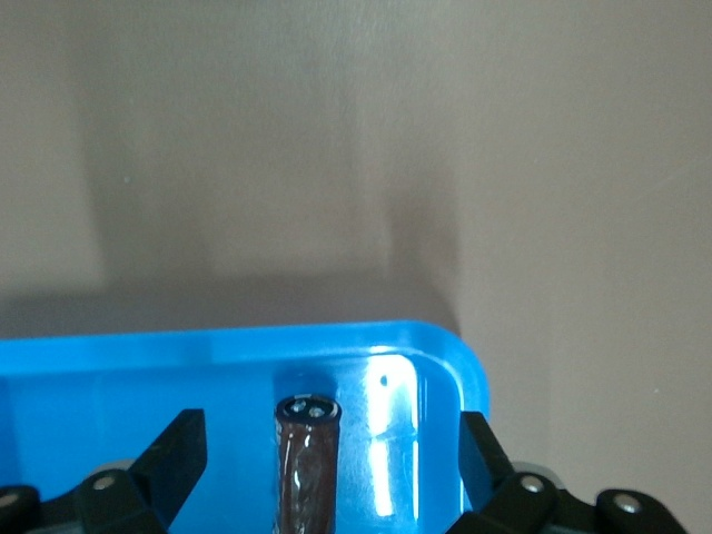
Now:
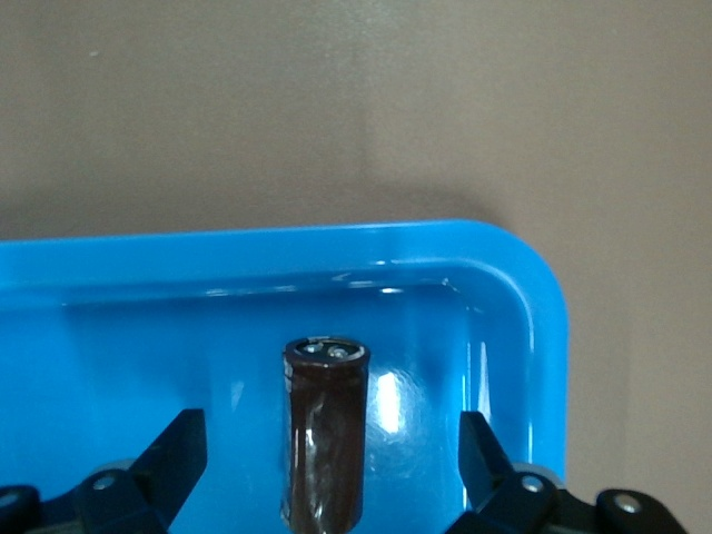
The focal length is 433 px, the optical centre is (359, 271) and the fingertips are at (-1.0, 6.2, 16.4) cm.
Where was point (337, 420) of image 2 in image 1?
[316, 465]
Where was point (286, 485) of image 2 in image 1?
[277, 511]
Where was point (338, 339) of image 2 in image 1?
[318, 397]
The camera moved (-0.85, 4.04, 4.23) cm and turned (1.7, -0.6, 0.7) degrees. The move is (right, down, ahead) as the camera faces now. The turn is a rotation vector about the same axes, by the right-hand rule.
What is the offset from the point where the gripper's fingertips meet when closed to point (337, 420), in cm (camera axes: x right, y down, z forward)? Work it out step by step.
Match in image 1: (316, 465)
Lens distortion: small
With the camera's turn undone = (316, 465) rotated by (-1.7, 0.6, -0.7) degrees = (322, 481)
Shift in y = 481 − 420 = 61 px
Pixels from centre = 481 − 271 = 210 px
Depth = (focal length × move down − pixels from centre × move ahead) / shift = (433 × 4.04 − 210 × 4.23) / 61 = (1749.32 − 888.3) / 61 = 861.02 / 61 = 14.1 cm
Right of the camera = (x − centre x) × depth / focal length = (337 − 359) × 14.1 / 433 = -0.7 cm
Down from the camera = (y − centre y) × depth / focal length = (420 − 271) × 14.1 / 433 = 4.9 cm
Offset = (right, down, depth) − fingertips = (-0.7, 4.9, 14.1) − (-1.0, 6.2, 16.4) = (0.3, -1.3, -2.3) cm
Between the fingers? maybe
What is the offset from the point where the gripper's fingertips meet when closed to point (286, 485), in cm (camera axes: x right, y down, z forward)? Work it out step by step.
Match in image 1: (277, 511)
Lens distortion: small
With the camera's turn undone = (277, 511) rotated by (-1.7, 0.6, -0.7) degrees = (283, 529)
Shift in y = 529 − 485 = 44 px
Pixels from centre = 529 − 271 = 258 px
Depth = (focal length × move down − pixels from centre × move ahead) / shift = (433 × 4.04 − 258 × 4.23) / 44 = (1749.32 − 1091.34) / 44 = 657.98 / 44 = 15.0 cm
Right of the camera = (x − centre x) × depth / focal length = (286 − 359) × 15.0 / 433 = -2.5 cm
Down from the camera = (y − centre y) × depth / focal length = (485 − 271) × 15.0 / 433 = 7.4 cm
Offset = (right, down, depth) − fingertips = (-2.5, 7.4, 15.0) − (-1.0, 6.2, 16.4) = (-1.5, 1.2, -1.4) cm
Between the fingers? maybe
